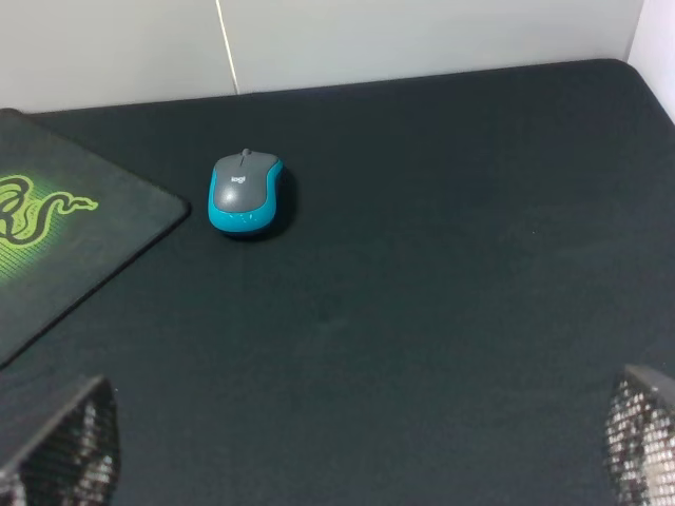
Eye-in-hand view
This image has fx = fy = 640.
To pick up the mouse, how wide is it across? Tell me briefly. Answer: 5.5 cm wide.
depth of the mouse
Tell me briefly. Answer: Around 50.2 cm.
